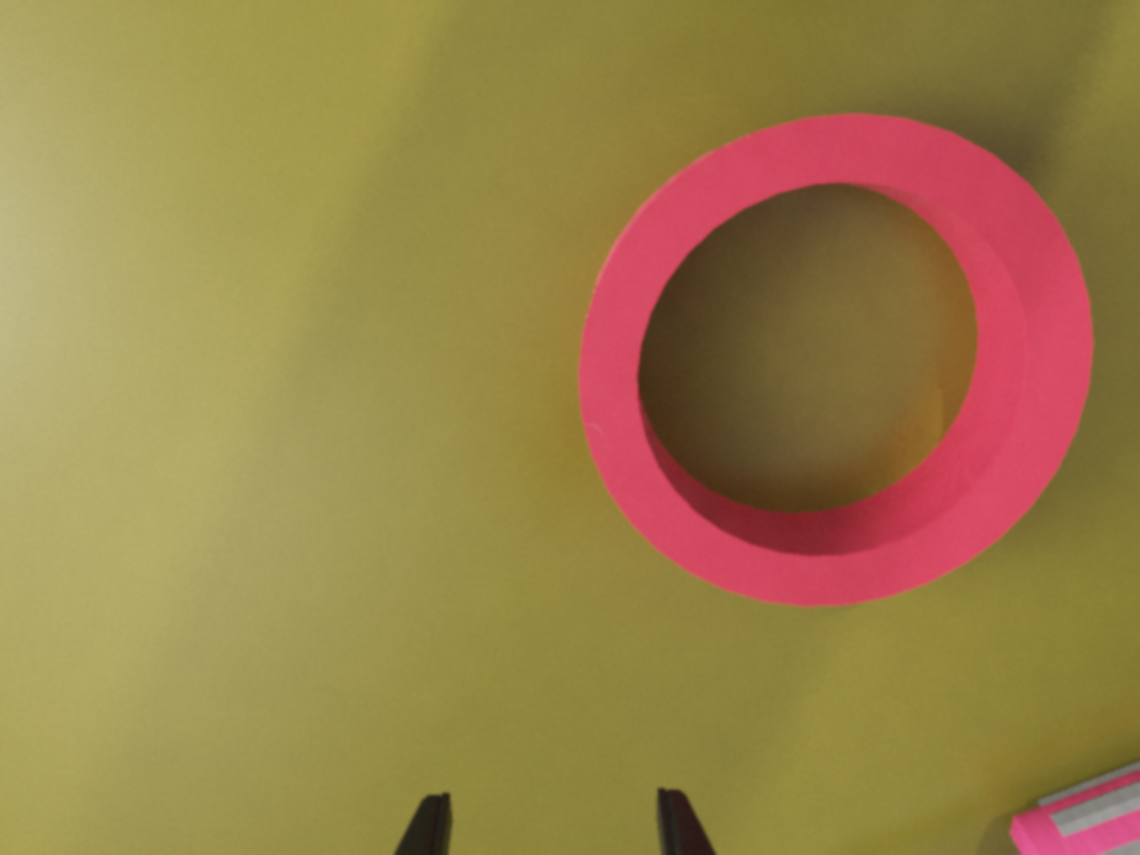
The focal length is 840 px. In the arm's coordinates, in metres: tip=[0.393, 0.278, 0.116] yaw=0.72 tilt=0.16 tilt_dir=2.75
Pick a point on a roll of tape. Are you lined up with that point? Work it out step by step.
Roll of tape: pixel (991, 423)
Spot straight below the gripper: (576, 600)
Error right in the picture ≈ 0.088 m
Error up in the picture ≈ 0.050 m
Picture right, in the arm's axes = (cos(yaw), sin(yaw)) = (cos(0.72), sin(0.72)) = (0.752, 0.659)
Picture up, in the arm's axes = (-sin(yaw), cos(yaw)) = (-0.659, 0.752)
Move = error right × picture right + error up × picture up = 0.088 × (0.752, 0.659) + 0.050 × (-0.659, 0.752) = (0.033, 0.096) m
Goal = tip + move = (0.393, 0.278) + (0.033, 0.096) = (0.426, 0.374) m
Length of the move = √(0.033² + 0.096²) = 0.102 m
Lined up (within 0.02 m)? 0.102 ≥ 0.02, so no
